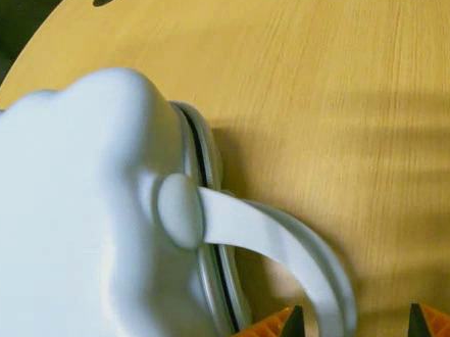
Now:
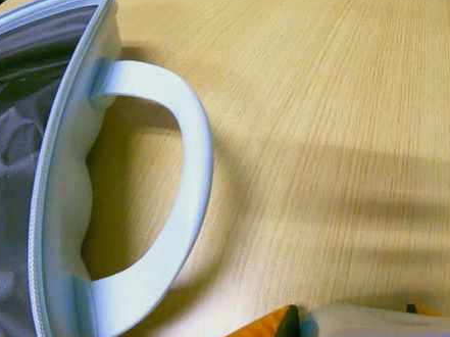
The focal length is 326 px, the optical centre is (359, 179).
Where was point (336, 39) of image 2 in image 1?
[417, 70]
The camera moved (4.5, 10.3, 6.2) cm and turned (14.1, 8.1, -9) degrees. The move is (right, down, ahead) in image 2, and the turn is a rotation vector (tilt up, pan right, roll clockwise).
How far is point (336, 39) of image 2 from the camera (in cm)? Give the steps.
Same point in image 1: (417, 70)
Lens distortion: too large to triangulate
Depth by eye ≈ 26.4 cm
